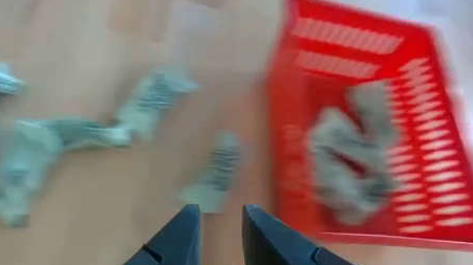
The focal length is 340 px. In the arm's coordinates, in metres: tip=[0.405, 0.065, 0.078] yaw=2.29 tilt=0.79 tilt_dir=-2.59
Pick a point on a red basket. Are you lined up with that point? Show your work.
Red basket: at (346, 46)
Spot straight below the gripper: (189, 263)
Offset right in the picture ≈ 0.106 m
Offset up in the picture ≈ 0.145 m
Picture right, in the arm's axes = (cos(yaw), sin(yaw)) = (cos(2.29), sin(2.29)) = (-0.659, 0.752)
Picture up, in the arm's axes = (-sin(yaw), cos(yaw)) = (-0.752, -0.659)
Move = offset right × picture right + offset up × picture up = 0.106 × (-0.659, 0.752) + 0.145 × (-0.752, -0.659) = (-0.179, -0.016) m
Goal = tip + move = (0.405, 0.065) + (-0.179, -0.016) = (0.226, 0.049) m
Distance to move = √((-0.179)² + (-0.016)²) = 0.180 m
Lined up (within 0.02 m)? 0.180 ≥ 0.02, so no
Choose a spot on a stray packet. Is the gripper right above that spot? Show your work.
Stray packet: at (169, 83)
Spot straight below the gripper: (189, 263)
Offset right in the picture ≈ -0.015 m
Offset up in the picture ≈ 0.112 m
Picture right, in the arm's axes = (cos(yaw), sin(yaw)) = (cos(2.29), sin(2.29)) = (-0.659, 0.752)
Picture up, in the arm's axes = (-sin(yaw), cos(yaw)) = (-0.752, -0.659)
Move = offset right × picture right + offset up × picture up = -0.015 × (-0.659, 0.752) + 0.112 × (-0.752, -0.659) = (-0.074, -0.085) m
Goal = tip + move = (0.405, 0.065) + (-0.074, -0.085) = (0.331, -0.020) m
Distance to move = √((-0.074)² + (-0.085)²) = 0.113 m
Lined up (within 0.02 m)? 0.113 ≥ 0.02, so no
